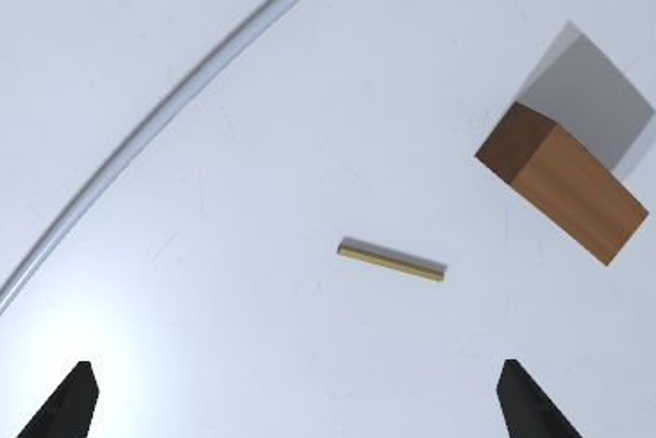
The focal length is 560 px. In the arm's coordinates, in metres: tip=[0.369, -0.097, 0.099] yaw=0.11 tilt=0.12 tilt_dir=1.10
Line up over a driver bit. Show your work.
Driver bit: at (390, 263)
Where the gripper would land: (278, 189)
Gap right in the picture ≈ 0.049 m
Gap up in the picture ≈ -0.034 m
Picture right, in the arm's axes = (cos(yaw), sin(yaw)) = (cos(0.11), sin(0.11)) = (0.994, 0.110)
Picture up, in the arm's axes = (-sin(yaw), cos(yaw)) = (-0.110, 0.994)
Move = gap right × picture right + gap up × picture up = 0.049 × (0.994, 0.110) + (-0.034) × (-0.110, 0.994) = (0.052, -0.028) m
Target = tip + move = (0.369, -0.097) + (0.052, -0.028) = (0.421, -0.125) m
Length of the move = √(0.052² + (-0.028)²) = 0.059 m
Lined up before the move (within 0.02 m)? 0.059 ≥ 0.02, so no
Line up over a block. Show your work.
Block: at (562, 181)
Where the gripper would land: (278, 189)
Gap right in the picture ≈ 0.106 m
Gap up in the picture ≈ 0.018 m
Picture right, in the arm's axes = (cos(yaw), sin(yaw)) = (cos(0.11), sin(0.11)) = (0.994, 0.110)
Picture up, in the arm's axes = (-sin(yaw), cos(yaw)) = (-0.110, 0.994)
Move = gap right × picture right + gap up × picture up = 0.106 × (0.994, 0.110) + 0.018 × (-0.110, 0.994) = (0.103, 0.030) m
Target = tip + move = (0.369, -0.097) + (0.103, 0.030) = (0.472, -0.067) m
Length of the move = √(0.103² + 0.030²) = 0.107 m
Lined up before the move (within 0.02 m)? 0.107 ≥ 0.02, so no
